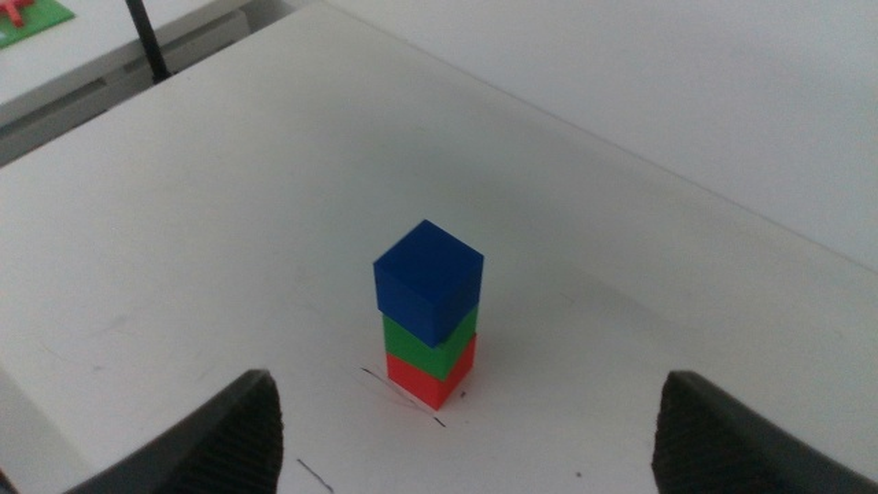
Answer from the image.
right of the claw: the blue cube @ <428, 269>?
no
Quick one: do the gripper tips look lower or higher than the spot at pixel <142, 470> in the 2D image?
higher
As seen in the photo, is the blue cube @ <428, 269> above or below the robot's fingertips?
above
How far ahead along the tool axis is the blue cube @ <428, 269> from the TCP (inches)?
10.0 inches
